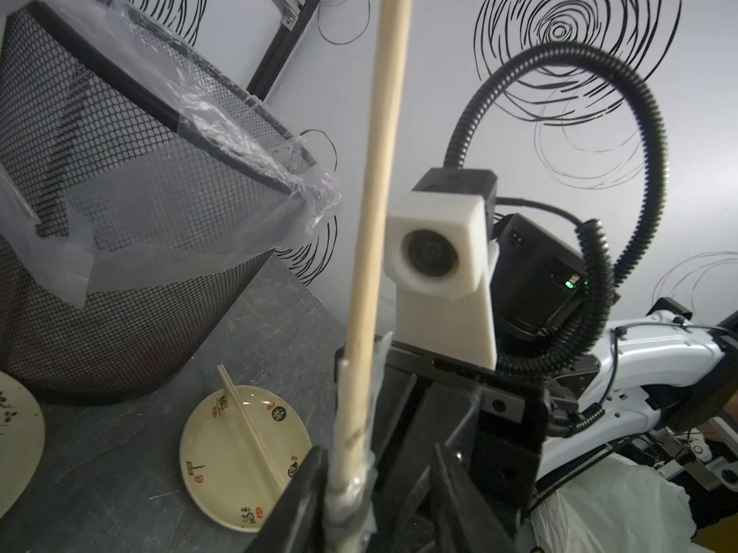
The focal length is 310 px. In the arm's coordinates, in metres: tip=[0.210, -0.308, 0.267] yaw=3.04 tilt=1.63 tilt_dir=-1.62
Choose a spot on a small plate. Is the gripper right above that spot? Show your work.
Small plate: at (229, 486)
Where the gripper would land: below the picture
Offset right in the picture ≈ 0.022 m
Offset up in the picture ≈ 0.143 m
Picture right, in the arm's axes = (cos(yaw), sin(yaw)) = (cos(3.04), sin(3.04)) = (-0.995, 0.101)
Picture up, in the arm's axes = (-sin(yaw), cos(yaw)) = (-0.101, -0.995)
Move = offset right * picture right + offset up * picture up = 0.022 * (-0.995, 0.101) + 0.143 * (-0.101, -0.995) = (-0.036, -0.140) m
Target = tip + move = (0.210, -0.308) + (-0.036, -0.140) = (0.174, -0.448) m
Distance to move = sqrt((-0.036)^2 + (-0.140)^2) = 0.145 m
Lined up (within 0.02 m)? 0.145 >= 0.02, so no
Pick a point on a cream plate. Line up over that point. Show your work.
Cream plate: at (10, 429)
Where the gripper would land: below the picture
Offset right in the picture ≈ -0.149 m
Offset up in the picture ≈ 0.106 m
Picture right, in the arm's axes = (cos(yaw), sin(yaw)) = (cos(3.04), sin(3.04)) = (-0.995, 0.101)
Picture up, in the arm's axes = (-sin(yaw), cos(yaw)) = (-0.101, -0.995)
Move = offset right * picture right + offset up * picture up = -0.149 * (-0.995, 0.101) + 0.106 * (-0.101, -0.995) = (0.138, -0.121) m
Target = tip + move = (0.210, -0.308) + (0.138, -0.121) = (0.348, -0.429) m
Distance to move = sqrt(0.138^2 + (-0.121)^2) = 0.184 m
Lined up already (within 0.02 m)? 0.184 >= 0.02, so no
